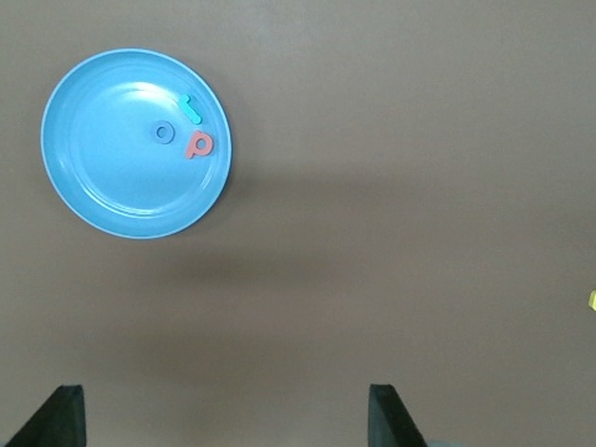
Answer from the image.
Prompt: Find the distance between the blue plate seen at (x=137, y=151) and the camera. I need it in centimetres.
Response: Roughly 52.1 centimetres.

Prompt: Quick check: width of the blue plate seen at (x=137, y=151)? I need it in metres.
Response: Roughly 0.197 metres.

